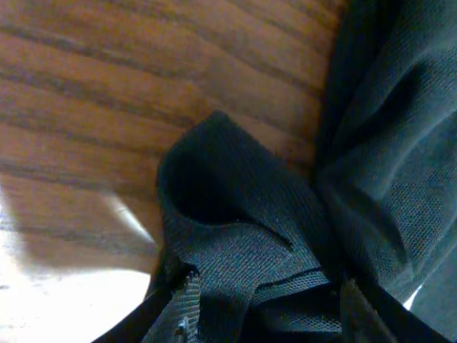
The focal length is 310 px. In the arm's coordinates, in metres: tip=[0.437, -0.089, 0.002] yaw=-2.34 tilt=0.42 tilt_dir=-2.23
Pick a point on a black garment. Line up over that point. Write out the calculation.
Black garment: pixel (427, 213)
Spot straight below the gripper: (259, 281)
Gap right in the image: about 0.062 m
Gap up in the image: about 0.013 m
Image right, in the arm's axes = (cos(yaw), sin(yaw)) = (cos(-2.34), sin(-2.34)) = (-0.696, -0.718)
Image up, in the arm's axes = (-sin(yaw), cos(yaw)) = (0.718, -0.696)
Move = gap right * image right + gap up * image up = 0.062 * (-0.696, -0.718) + 0.013 * (0.718, -0.696) = (-0.034, -0.054) m
Goal = tip + move = (0.437, -0.089) + (-0.034, -0.054) = (0.403, -0.143) m
Length of the move = sqrt((-0.034)^2 + (-0.054)^2) = 0.064 m
Already lined up (within 0.02 m)? 0.064 >= 0.02, so no
